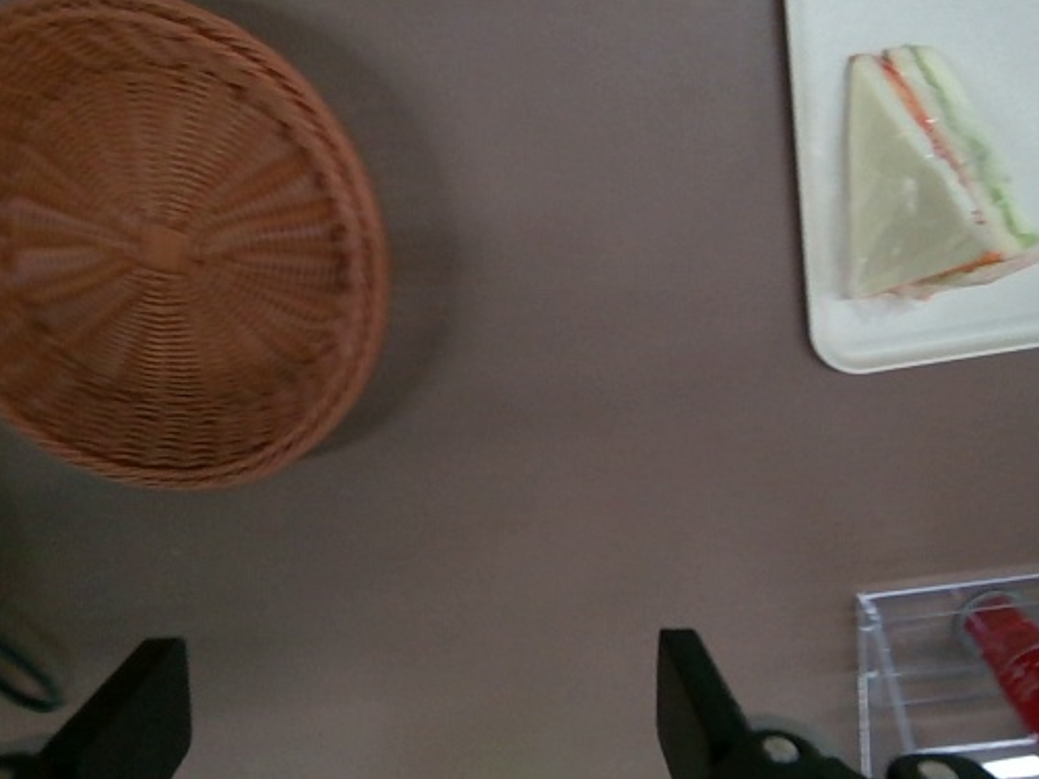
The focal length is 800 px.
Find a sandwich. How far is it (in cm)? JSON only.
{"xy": [938, 222], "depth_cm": 43.4}
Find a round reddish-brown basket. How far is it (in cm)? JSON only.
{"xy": [139, 236], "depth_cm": 50.0}
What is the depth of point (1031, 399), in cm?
52.8
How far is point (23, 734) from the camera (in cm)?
65.1
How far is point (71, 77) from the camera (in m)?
0.470
